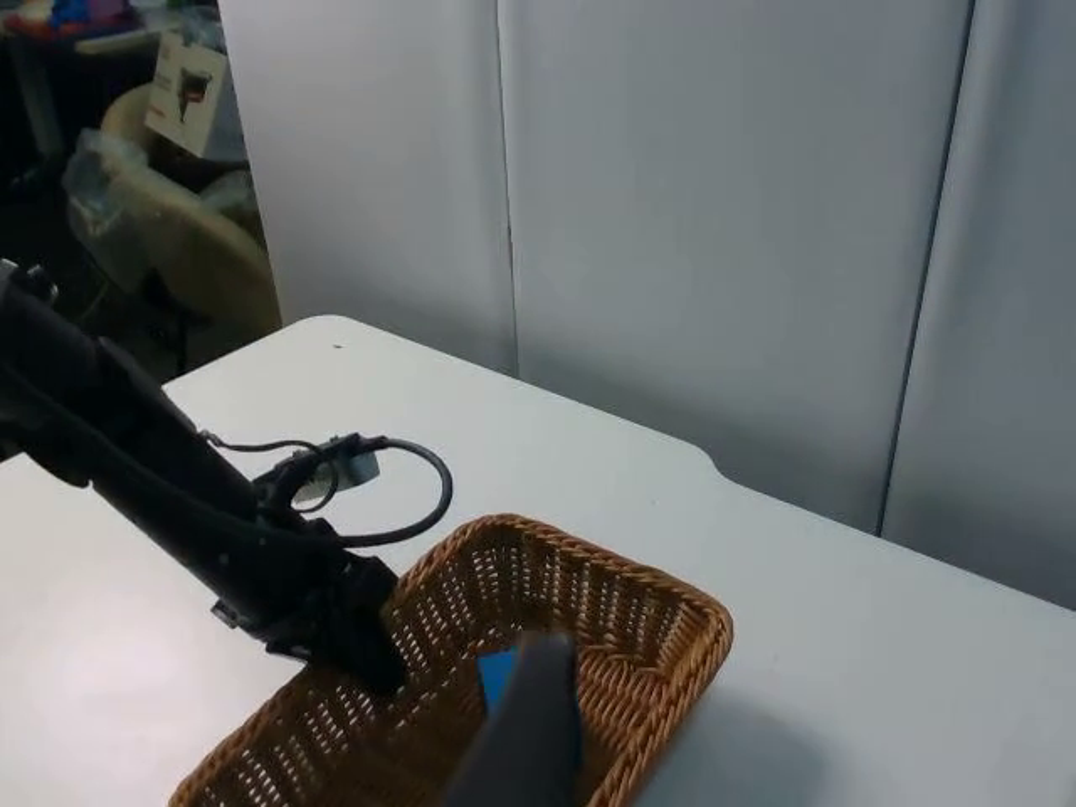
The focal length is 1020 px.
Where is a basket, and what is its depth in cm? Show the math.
Position in the image: (673, 607)
Endpoints: (450, 533), (450, 770)
Size in the image = 770 − 533 = 237 px
Physical size ≈ 15.7 cm
Distance = focal length × physical size ÷ size in the image = 1020 × 15.7 ÷ 237 = 67.6 cm
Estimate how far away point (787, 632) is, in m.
0.716
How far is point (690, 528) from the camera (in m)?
0.819
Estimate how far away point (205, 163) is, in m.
2.166
